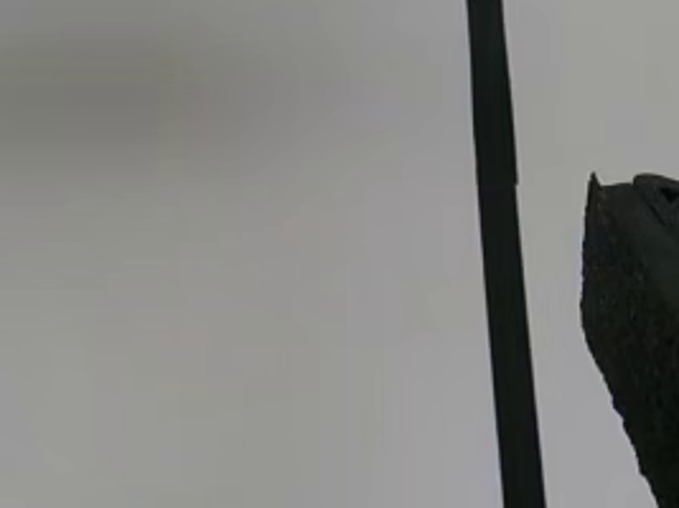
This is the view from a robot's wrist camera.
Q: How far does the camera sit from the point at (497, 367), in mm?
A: Approximately 442mm.
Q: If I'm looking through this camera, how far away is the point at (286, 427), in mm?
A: It's about 428mm away.
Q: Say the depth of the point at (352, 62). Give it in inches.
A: Around 19.1in.
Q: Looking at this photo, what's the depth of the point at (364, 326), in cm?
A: It's 44.4cm away.
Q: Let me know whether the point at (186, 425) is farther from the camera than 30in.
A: nope
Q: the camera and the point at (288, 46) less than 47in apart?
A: yep
